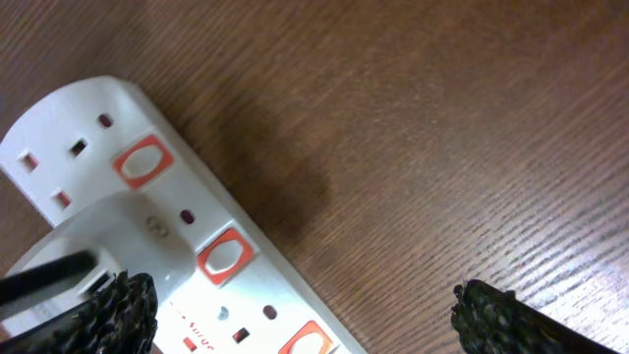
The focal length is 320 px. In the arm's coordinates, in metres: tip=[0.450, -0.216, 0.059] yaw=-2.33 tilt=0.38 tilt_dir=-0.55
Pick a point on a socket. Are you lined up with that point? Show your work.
Socket: at (226, 275)
Spot straight below the gripper: (323, 238)
Offset right in the picture: about -0.041 m
Offset up in the picture: about -0.011 m
Picture right, in the arm's axes = (cos(yaw), sin(yaw)) = (cos(-2.33), sin(-2.33)) = (-0.688, -0.725)
Picture up, in the arm's axes = (-sin(yaw), cos(yaw)) = (0.725, -0.688)
Move = offset right * picture right + offset up * picture up = -0.041 * (-0.688, -0.725) + (-0.011) * (0.725, -0.688) = (0.020, 0.037) m
Goal = tip + move = (0.450, -0.216) + (0.020, 0.037) = (0.470, -0.179) m
Distance to move = sqrt(0.020^2 + 0.037^2) = 0.042 m
Lined up (within 0.02 m)? 0.042 >= 0.02, so no
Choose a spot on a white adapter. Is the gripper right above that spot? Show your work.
White adapter: at (98, 245)
Spot straight below the gripper: (323, 238)
Offset right in the picture: about -0.072 m
Offset up in the picture: about 0.010 m, ignoring height (the point only appears below the landing spot because of the viewpoint)
Picture right, in the arm's axes = (cos(yaw), sin(yaw)) = (cos(-2.33), sin(-2.33)) = (-0.688, -0.725)
Picture up, in the arm's axes = (-sin(yaw), cos(yaw)) = (0.725, -0.688)
Move = offset right * picture right + offset up * picture up = -0.072 * (-0.688, -0.725) + 0.010 * (0.725, -0.688) = (0.057, 0.045) m
Goal = tip + move = (0.450, -0.216) + (0.057, 0.045) = (0.507, -0.171) m
Distance to move = sqrt(0.057^2 + 0.045^2) = 0.073 m
Lined up (within 0.02 m)? 0.073 >= 0.02, so no
